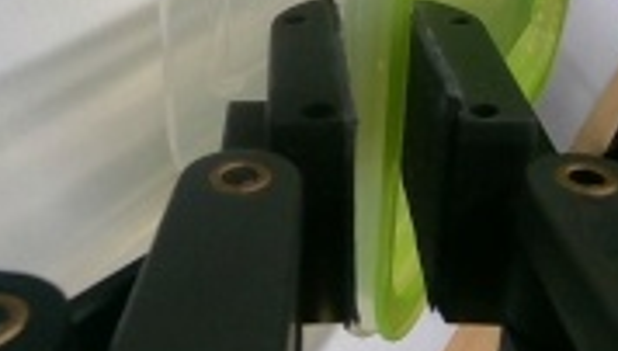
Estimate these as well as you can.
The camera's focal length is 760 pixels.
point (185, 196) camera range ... 73 mm
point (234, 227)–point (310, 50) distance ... 36 mm
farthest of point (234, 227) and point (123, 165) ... point (123, 165)
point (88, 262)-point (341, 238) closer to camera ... point (341, 238)
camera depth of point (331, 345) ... 214 mm
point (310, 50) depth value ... 97 mm
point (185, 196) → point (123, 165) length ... 117 mm
